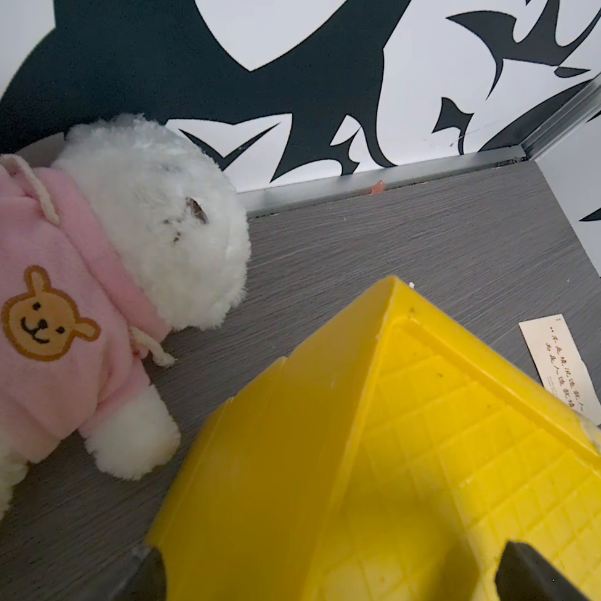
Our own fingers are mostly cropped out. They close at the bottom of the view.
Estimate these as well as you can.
Operator: How far does the yellow box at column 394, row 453 sit from the gripper fingertips in centimetres? No need to be exact.
Robot: 3
